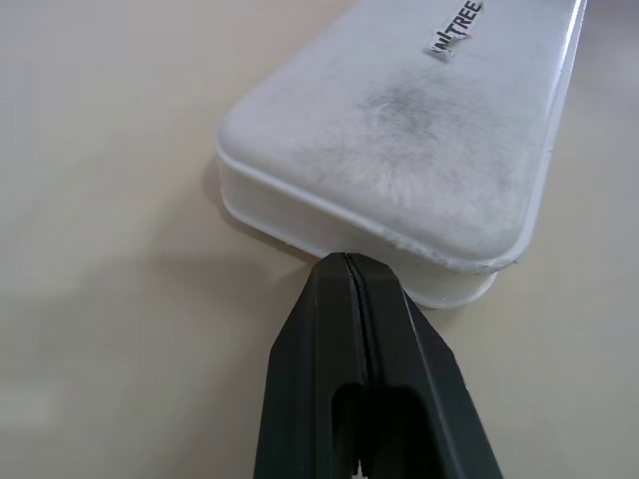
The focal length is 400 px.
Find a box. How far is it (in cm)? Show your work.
Location: (398, 129)
Endpoints: (251, 92), (549, 163)
Span in the image = √((549 − 251)² + (163 − 92)²) = 306 px
Physical span ≈ 8.0 cm
Depth = focal length × physical span / span in the image = 400 × 8.0 / 306 = 10.5 cm
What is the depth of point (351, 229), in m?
0.09
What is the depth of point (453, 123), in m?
0.10
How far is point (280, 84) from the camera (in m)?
0.10
